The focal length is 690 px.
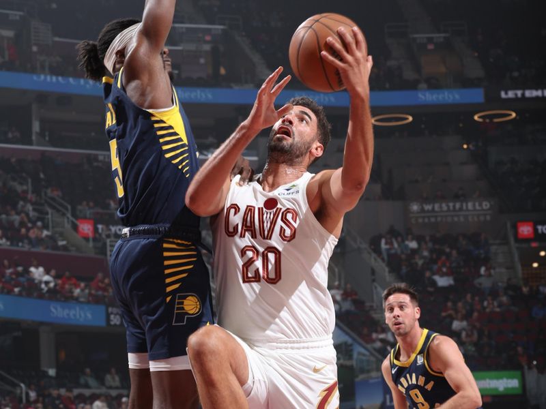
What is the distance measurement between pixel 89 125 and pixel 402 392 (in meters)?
19.8

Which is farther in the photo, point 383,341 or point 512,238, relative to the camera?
point 512,238

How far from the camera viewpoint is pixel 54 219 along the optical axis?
19.8 meters

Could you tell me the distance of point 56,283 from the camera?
18.2m

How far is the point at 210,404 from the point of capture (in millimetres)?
3039

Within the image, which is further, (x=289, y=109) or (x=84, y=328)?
(x=84, y=328)

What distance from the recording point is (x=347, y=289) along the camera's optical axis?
2002 cm

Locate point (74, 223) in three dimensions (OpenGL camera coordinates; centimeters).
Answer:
(-570, -54, -1989)

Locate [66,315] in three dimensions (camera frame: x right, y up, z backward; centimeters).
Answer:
(-530, -285, -1777)

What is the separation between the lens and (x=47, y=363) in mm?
18578

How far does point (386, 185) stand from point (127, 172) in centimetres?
2051

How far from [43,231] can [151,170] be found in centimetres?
1696

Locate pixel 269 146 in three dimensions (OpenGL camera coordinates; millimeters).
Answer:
(-21, 322, -3859)

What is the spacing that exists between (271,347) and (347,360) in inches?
568

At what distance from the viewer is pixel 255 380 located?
3275 millimetres

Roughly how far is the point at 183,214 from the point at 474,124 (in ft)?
76.5

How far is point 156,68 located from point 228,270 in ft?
3.56

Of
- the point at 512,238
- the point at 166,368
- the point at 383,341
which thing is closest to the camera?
the point at 166,368

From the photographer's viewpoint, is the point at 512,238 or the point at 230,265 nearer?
the point at 230,265

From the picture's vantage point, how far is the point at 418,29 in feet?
85.8

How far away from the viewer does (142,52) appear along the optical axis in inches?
130

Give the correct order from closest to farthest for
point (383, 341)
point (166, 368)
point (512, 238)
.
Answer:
1. point (166, 368)
2. point (383, 341)
3. point (512, 238)

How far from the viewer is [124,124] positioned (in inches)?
137
